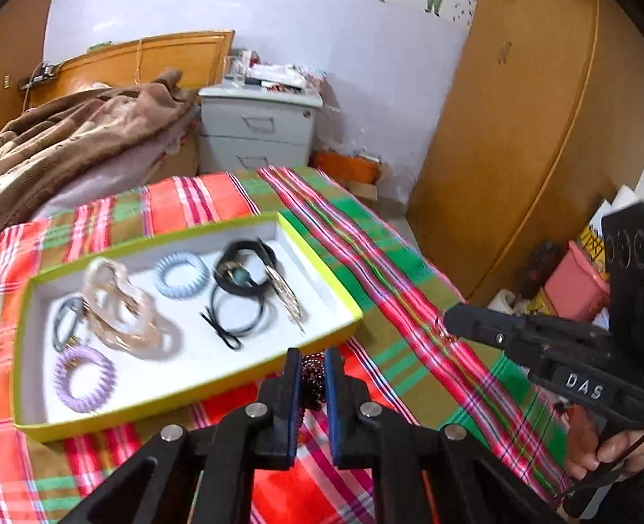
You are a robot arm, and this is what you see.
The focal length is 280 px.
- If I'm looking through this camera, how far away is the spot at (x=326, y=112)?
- About 105.0 centimetres
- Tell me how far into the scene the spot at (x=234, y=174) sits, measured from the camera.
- About 40.2 centimetres
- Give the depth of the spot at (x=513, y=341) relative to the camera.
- About 11.7 centimetres
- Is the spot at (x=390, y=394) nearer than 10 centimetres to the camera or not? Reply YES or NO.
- NO
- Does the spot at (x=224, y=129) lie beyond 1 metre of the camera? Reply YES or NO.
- NO
